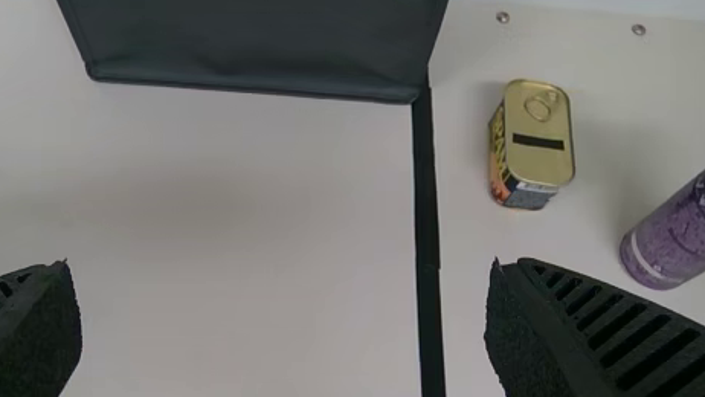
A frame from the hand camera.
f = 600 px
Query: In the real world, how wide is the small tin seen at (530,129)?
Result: 6.3 centimetres
